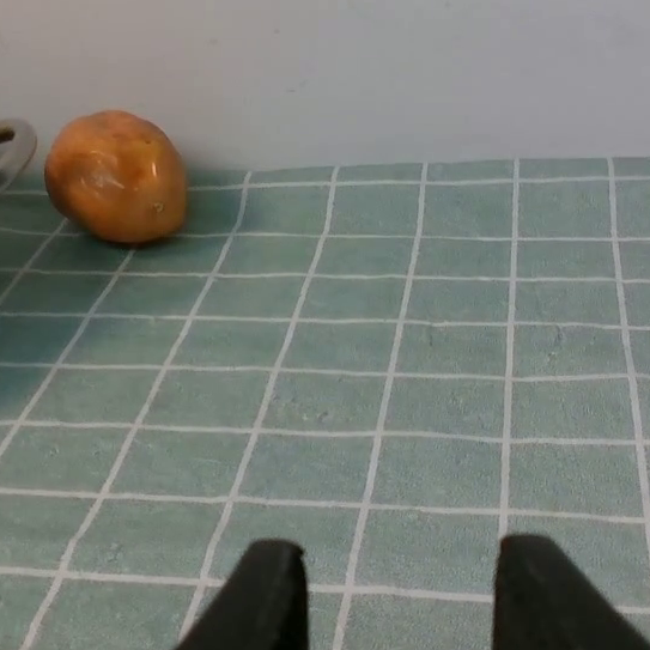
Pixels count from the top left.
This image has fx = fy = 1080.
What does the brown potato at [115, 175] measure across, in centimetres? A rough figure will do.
It's about 7 centimetres across.

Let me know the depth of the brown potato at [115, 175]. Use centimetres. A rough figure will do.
That's 50 centimetres.

